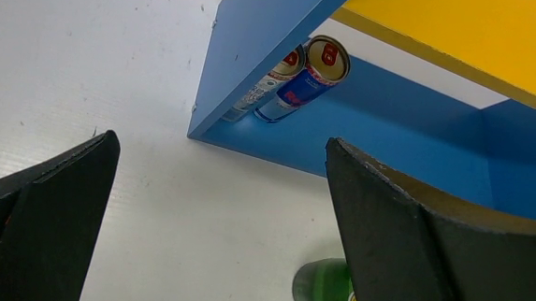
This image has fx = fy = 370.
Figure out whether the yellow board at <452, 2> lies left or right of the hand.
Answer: Right, judging by the image.
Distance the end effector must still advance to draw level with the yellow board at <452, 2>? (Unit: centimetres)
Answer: Around 12.5 centimetres forward.
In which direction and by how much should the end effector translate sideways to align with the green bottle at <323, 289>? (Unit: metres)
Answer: Probably 0.094 metres to the right.
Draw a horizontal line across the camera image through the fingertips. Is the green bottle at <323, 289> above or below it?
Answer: In the camera image, the green bottle at <323, 289> is below the fingertips.
